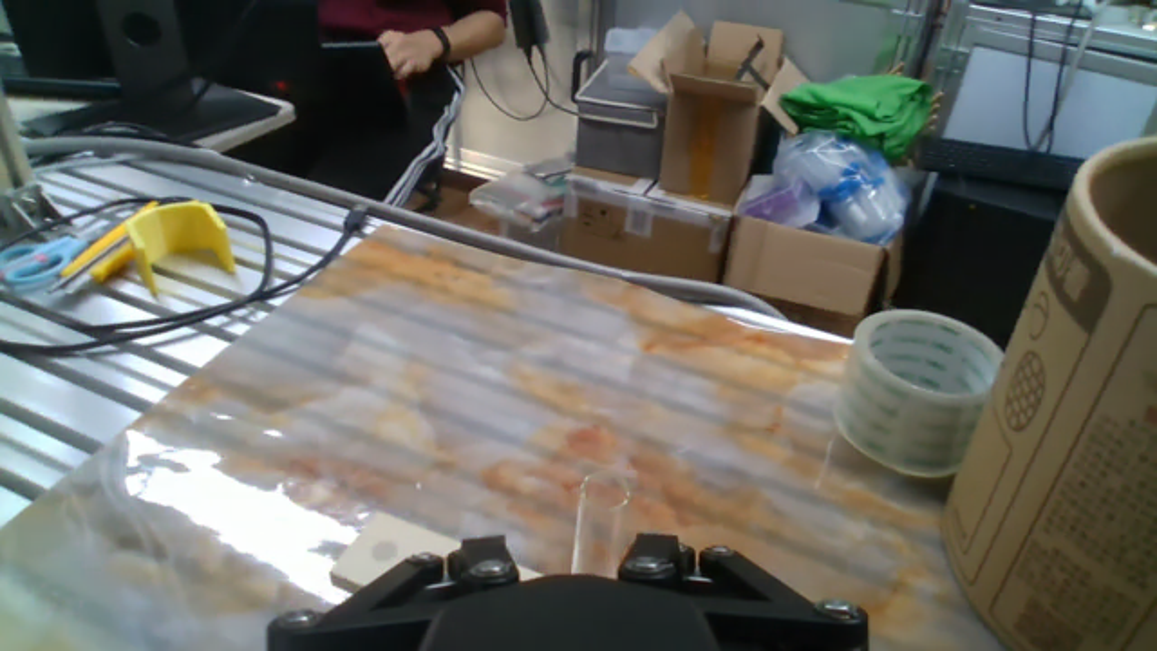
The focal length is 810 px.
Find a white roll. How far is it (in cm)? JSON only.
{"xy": [922, 369], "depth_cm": 55.4}
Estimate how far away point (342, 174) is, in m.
1.395
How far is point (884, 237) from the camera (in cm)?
157.0
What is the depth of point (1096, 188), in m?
0.382
